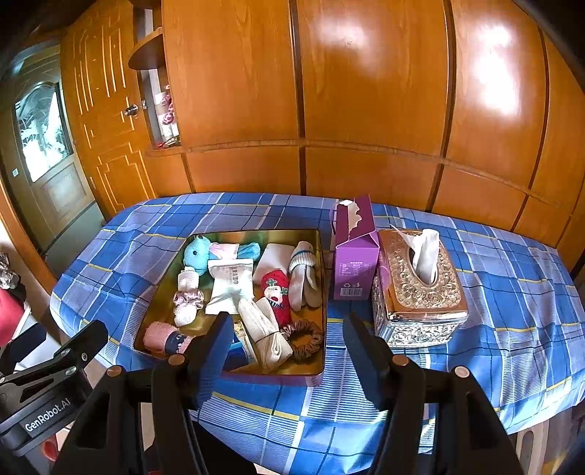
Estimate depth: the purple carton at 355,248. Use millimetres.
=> 278 mm
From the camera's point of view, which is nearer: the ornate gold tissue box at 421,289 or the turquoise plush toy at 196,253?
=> the ornate gold tissue box
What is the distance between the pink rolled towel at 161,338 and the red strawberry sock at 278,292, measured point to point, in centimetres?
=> 19.3 cm
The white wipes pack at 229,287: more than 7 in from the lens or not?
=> yes
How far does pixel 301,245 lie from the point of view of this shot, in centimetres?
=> 39.1 cm
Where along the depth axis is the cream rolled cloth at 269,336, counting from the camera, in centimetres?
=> 28.3 cm
